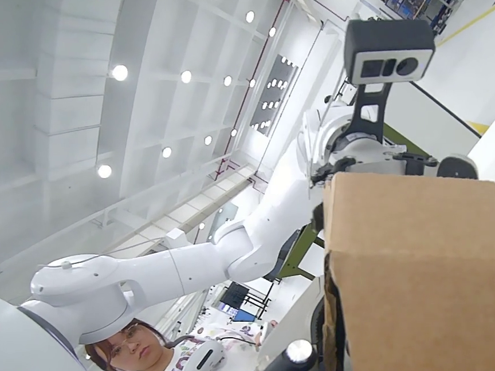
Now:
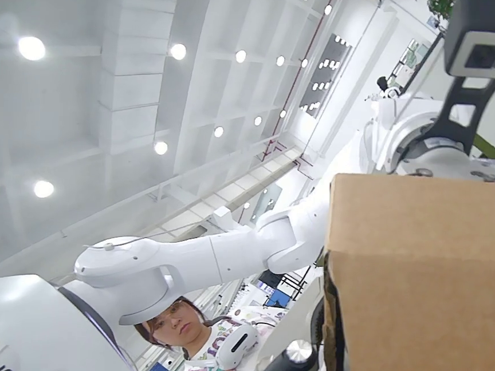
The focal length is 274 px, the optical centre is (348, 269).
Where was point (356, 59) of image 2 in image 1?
[303, 79]
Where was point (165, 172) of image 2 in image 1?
[110, 197]
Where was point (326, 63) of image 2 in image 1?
[274, 83]
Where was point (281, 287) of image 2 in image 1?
[244, 307]
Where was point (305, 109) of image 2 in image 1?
[256, 128]
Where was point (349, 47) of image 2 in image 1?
[296, 68]
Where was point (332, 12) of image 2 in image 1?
[276, 34]
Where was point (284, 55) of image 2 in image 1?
[231, 75]
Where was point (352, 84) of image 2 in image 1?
[301, 103]
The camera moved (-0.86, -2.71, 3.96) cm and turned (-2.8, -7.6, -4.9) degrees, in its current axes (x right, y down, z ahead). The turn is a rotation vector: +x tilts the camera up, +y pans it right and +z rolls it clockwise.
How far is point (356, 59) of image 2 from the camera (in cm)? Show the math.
In image 1: (303, 79)
Lens distortion: too large to triangulate
Depth ≈ 521.8 cm
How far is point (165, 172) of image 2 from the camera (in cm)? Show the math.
In image 1: (110, 197)
Lens distortion: too large to triangulate
Depth ≈ 462.1 cm
